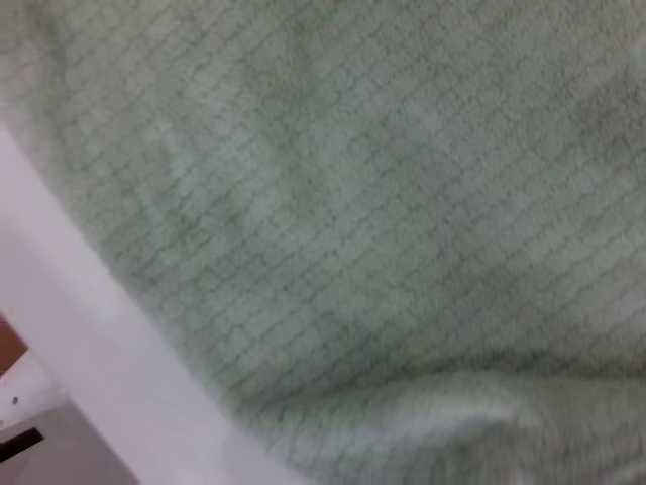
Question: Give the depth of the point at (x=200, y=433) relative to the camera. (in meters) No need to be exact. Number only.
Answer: 0.26

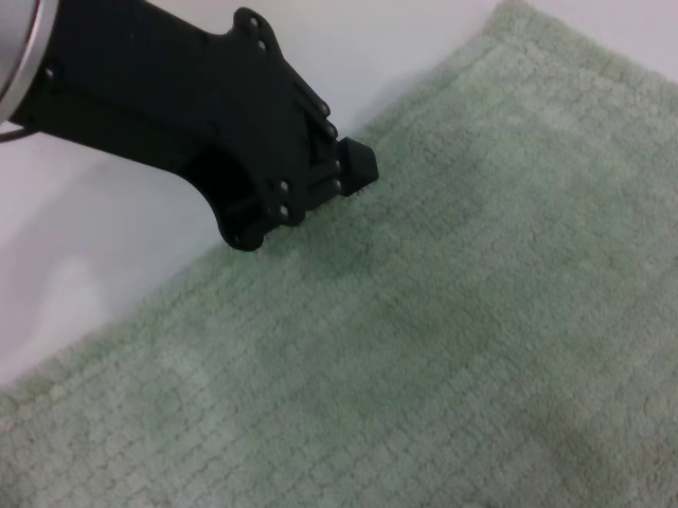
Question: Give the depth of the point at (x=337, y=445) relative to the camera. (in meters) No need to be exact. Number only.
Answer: 0.24

